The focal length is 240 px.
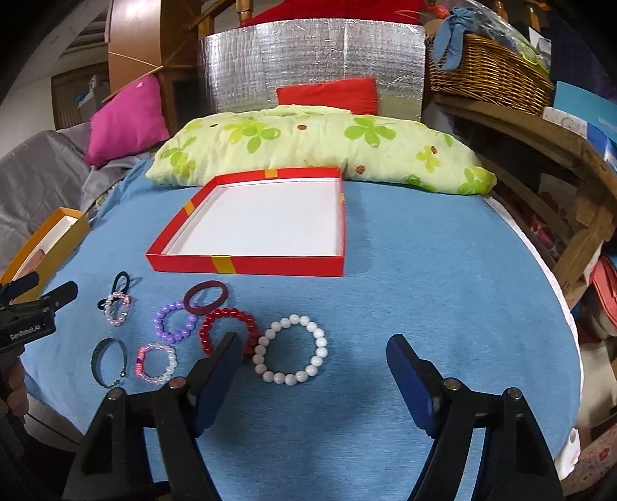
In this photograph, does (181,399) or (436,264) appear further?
(436,264)

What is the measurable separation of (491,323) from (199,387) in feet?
0.923

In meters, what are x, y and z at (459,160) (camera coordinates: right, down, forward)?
(0.337, -0.256, 0.426)

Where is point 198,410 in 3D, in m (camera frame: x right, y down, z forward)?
(-0.037, 0.045, 0.061)

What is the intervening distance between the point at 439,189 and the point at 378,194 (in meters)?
0.145

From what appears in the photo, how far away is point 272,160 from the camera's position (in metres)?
0.437

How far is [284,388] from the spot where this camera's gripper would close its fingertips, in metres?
0.082

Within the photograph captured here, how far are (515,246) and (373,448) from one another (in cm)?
40.6

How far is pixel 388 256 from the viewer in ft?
0.956

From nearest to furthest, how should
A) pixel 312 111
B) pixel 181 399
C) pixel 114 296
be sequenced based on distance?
pixel 181 399 < pixel 114 296 < pixel 312 111

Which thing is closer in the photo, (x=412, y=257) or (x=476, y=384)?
(x=476, y=384)

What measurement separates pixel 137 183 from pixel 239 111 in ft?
2.096

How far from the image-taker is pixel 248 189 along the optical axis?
0.437 metres

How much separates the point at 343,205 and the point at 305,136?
0.202m

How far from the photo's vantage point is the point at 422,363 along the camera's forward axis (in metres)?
0.083

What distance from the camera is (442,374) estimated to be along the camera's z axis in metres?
0.177

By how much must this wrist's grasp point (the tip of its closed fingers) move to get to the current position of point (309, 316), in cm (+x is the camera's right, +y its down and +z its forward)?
(-0.4, 0.7, 10.1)

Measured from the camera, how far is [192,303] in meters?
0.240

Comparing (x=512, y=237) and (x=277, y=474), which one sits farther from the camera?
(x=512, y=237)

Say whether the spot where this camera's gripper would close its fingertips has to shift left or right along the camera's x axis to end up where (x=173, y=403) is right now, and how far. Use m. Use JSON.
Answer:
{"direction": "left", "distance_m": 0.047}

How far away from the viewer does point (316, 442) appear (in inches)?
5.83

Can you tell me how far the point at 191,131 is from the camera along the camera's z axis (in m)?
0.487

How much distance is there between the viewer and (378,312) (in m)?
0.230

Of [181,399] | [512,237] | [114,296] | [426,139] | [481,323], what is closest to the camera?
[181,399]

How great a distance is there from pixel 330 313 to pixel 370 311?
41mm

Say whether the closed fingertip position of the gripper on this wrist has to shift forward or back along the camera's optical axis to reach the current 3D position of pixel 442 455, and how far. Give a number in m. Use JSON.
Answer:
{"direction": "back", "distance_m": 0.087}

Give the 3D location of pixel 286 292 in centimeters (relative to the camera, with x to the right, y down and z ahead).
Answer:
(-2.8, 2.2, 25.3)
